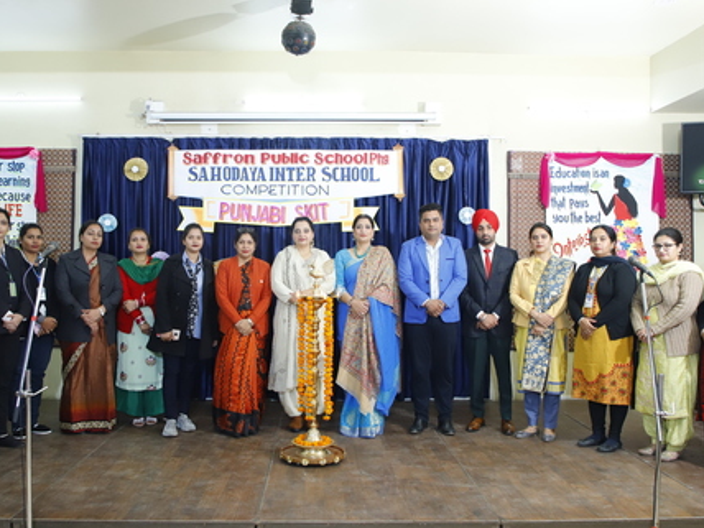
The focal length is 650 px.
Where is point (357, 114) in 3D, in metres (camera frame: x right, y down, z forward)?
(0.04, -1.20, 5.25)

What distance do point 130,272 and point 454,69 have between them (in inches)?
120

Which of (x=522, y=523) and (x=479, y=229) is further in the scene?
(x=479, y=229)

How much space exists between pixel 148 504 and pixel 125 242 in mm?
2687

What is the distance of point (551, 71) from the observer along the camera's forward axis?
551cm

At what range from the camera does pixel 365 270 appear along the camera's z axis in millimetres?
4259

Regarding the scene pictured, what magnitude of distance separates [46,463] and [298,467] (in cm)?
141

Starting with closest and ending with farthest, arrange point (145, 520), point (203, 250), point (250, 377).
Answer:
point (145, 520), point (250, 377), point (203, 250)

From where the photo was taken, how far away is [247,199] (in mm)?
5195

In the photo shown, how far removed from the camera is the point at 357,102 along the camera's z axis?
17.5 feet

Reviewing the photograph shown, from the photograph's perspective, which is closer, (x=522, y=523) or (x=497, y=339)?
(x=522, y=523)

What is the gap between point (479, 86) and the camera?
5.44m

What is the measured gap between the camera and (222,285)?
4251 mm

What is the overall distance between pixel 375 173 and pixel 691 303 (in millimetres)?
2477

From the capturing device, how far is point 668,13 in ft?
15.2

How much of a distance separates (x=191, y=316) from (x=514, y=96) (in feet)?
10.4

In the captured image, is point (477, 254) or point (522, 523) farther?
point (477, 254)

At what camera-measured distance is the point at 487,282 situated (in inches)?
173

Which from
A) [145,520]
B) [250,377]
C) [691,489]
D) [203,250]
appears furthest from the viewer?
[203,250]

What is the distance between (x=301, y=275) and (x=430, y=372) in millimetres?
1168

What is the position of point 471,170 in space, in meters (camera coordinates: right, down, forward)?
(0.95, -0.75, 5.32)

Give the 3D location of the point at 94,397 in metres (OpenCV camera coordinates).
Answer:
(-1.68, 0.87, 4.18)

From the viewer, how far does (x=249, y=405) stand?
412 centimetres
